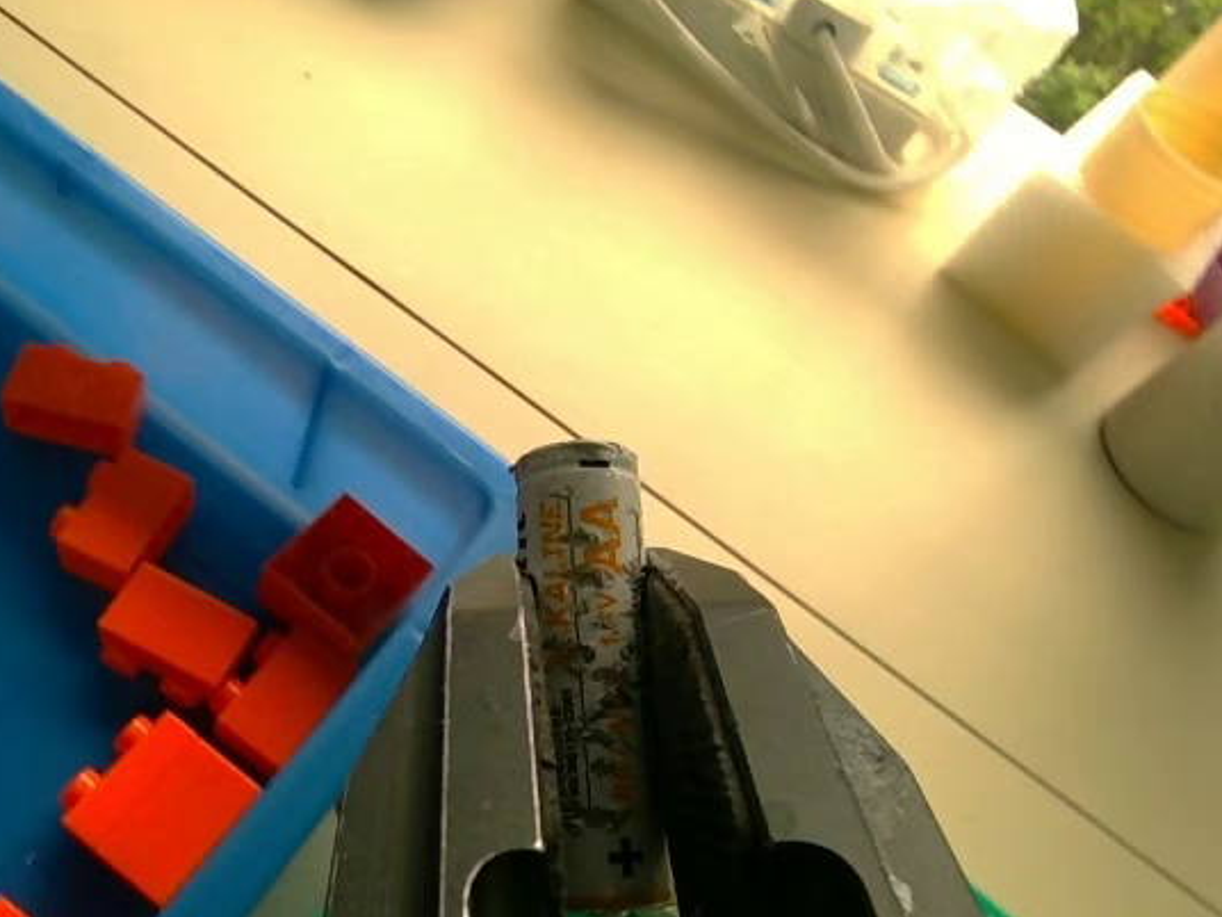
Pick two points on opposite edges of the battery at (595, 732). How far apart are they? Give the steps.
True span ≈ 4.8 cm
Edge pixels: (572, 443), (610, 914)
Span in the image = √((610 - 572)² + (914 - 443)²) = 473 px
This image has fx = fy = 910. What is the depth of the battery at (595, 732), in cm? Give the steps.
Distance from the camera = focal length · true span / span in the image = 910 · 4.8 / 473 = 9.2 cm
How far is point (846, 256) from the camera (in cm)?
40.4
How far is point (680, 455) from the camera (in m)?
0.310
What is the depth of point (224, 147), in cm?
31.1
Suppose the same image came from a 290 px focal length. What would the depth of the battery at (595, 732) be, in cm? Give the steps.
Distance from the camera = focal length · true span / span in the image = 290 · 4.8 / 473 = 2.9 cm
